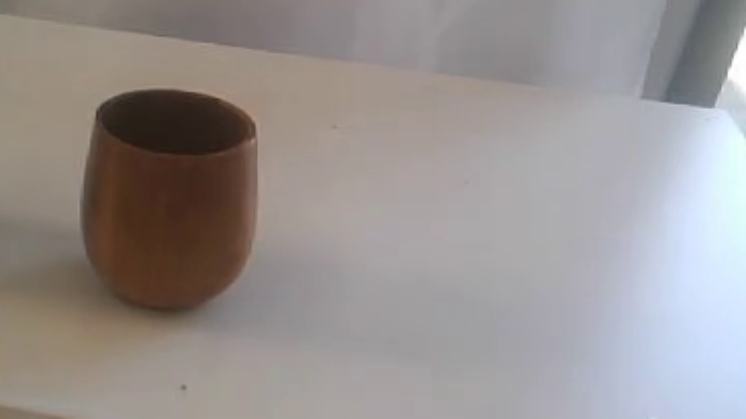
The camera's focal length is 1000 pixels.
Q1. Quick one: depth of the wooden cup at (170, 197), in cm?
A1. About 39.6 centimeters

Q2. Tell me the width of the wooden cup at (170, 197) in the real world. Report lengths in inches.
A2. About 2.8 inches

